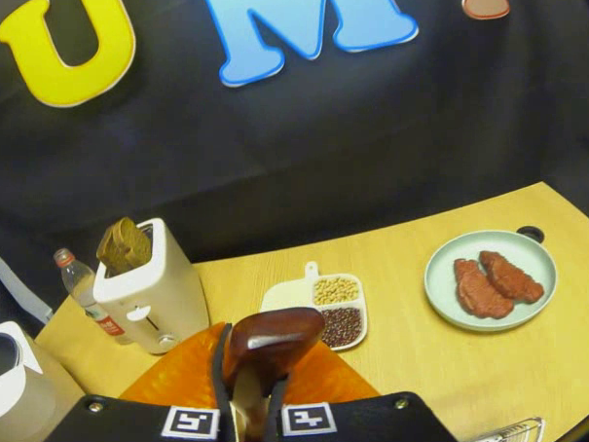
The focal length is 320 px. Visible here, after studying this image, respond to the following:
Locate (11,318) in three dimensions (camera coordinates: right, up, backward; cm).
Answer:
(-75.9, -34.9, -55.5)

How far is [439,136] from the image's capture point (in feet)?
1.742

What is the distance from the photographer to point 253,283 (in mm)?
559

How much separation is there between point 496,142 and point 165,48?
680 millimetres

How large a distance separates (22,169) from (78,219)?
0.194 meters

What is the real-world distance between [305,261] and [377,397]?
502 millimetres

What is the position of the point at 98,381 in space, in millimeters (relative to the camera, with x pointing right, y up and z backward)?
(-300, -313, -372)

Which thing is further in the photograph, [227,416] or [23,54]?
[23,54]

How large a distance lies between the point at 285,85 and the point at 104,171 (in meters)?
0.402

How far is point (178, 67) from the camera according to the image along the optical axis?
443 millimetres

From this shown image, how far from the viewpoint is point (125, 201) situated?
1.872ft

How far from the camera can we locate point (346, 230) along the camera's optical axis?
63.5 cm

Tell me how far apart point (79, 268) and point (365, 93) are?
1.857 feet

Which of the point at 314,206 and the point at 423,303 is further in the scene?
the point at 314,206

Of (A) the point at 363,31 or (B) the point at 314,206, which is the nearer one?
(A) the point at 363,31

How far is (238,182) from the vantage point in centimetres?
56.5

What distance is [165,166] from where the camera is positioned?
53.8cm

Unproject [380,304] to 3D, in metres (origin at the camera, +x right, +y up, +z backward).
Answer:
(0.130, -0.142, -0.441)

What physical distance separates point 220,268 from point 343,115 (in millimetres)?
411

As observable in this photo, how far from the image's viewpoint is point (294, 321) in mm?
92

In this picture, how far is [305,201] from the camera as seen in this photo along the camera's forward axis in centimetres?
59.3
